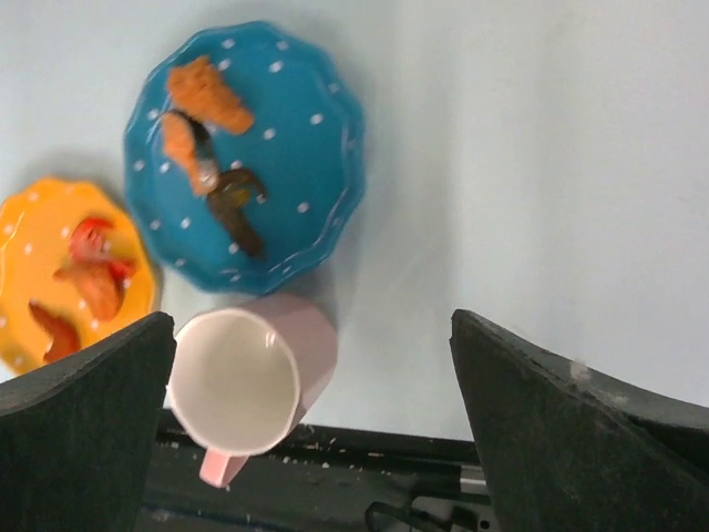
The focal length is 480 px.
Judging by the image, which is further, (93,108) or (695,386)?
(93,108)

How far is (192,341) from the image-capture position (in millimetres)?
270

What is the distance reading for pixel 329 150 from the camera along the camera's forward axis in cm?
33.7

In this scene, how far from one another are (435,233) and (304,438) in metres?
0.19

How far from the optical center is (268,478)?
0.38 metres

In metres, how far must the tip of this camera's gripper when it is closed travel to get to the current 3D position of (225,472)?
0.18

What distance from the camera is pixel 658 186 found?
30.4cm

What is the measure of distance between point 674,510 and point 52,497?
9.4 cm

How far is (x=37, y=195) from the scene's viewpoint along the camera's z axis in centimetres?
39.0

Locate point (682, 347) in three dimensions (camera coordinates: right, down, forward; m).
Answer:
(0.199, 0.050, 0.306)

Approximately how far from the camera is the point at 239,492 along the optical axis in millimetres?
382

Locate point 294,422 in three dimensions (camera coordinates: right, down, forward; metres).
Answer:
(-0.032, 0.083, 0.250)

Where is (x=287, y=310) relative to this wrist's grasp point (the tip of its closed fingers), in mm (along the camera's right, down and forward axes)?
(-28, 10, 140)

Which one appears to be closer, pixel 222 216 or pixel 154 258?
pixel 222 216

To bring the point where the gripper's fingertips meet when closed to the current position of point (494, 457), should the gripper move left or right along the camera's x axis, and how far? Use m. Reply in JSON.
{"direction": "right", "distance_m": 0.047}

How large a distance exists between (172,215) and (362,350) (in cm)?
18.4

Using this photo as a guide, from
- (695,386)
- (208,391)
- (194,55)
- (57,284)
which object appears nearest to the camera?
(208,391)

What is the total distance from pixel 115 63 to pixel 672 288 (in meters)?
0.44

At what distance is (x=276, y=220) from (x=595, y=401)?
0.29m

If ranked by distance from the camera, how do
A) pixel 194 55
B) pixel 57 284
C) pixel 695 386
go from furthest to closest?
pixel 57 284 → pixel 194 55 → pixel 695 386

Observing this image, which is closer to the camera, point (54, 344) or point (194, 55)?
point (194, 55)

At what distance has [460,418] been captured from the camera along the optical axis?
0.34 metres

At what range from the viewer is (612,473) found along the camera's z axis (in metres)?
0.07

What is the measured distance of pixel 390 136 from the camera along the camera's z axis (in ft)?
1.11

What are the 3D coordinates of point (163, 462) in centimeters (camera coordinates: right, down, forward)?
(-16.6, 17.1, 39.8)

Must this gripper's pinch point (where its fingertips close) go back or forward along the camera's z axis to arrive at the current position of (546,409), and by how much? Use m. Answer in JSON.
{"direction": "back", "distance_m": 0.056}
